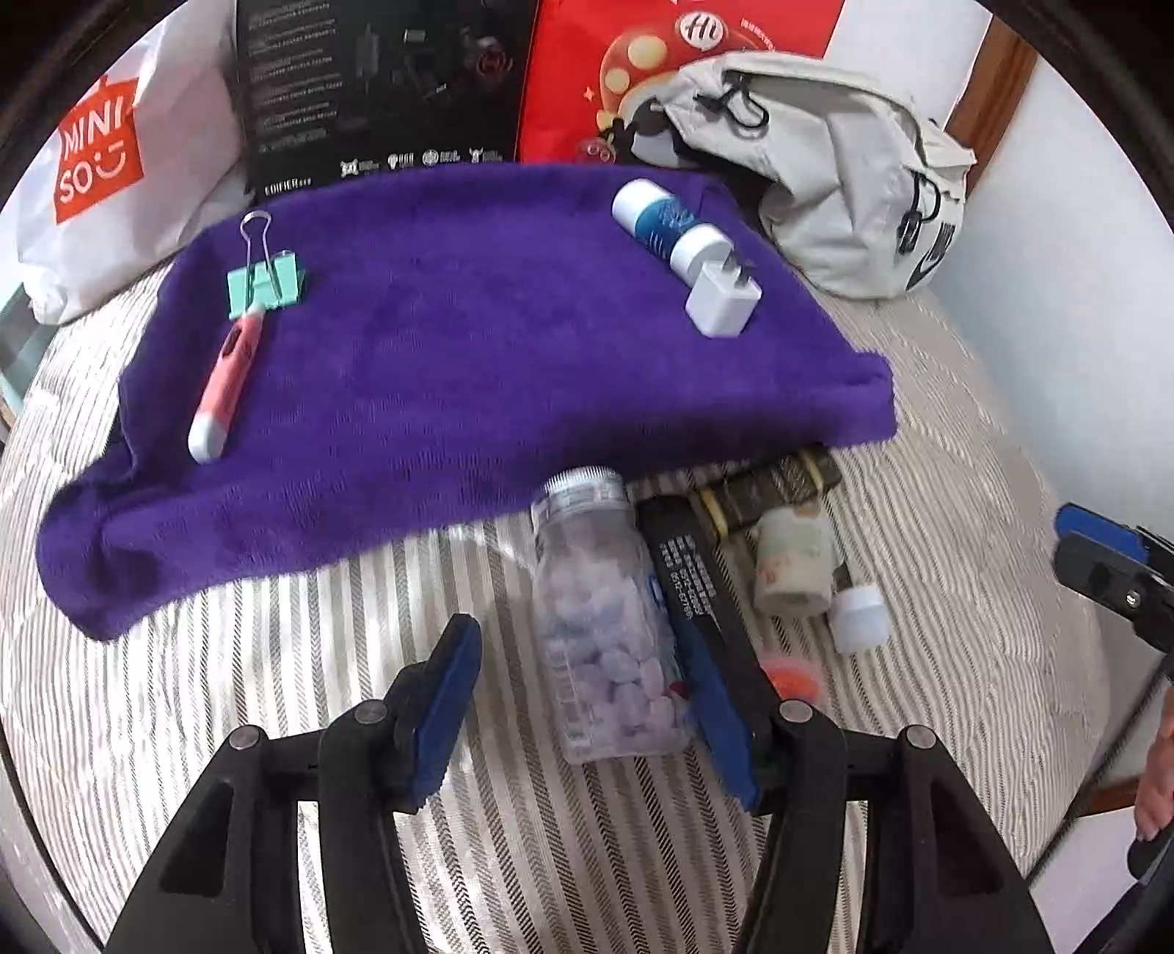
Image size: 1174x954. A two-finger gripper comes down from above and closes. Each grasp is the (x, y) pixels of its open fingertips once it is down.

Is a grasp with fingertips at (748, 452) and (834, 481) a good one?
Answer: No

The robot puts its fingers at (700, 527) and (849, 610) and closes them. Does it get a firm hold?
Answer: No

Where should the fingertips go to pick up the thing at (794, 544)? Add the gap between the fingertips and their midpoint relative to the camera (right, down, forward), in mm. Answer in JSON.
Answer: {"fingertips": [[768, 488], [790, 666]], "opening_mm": 71, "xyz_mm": [74, 23, 154]}

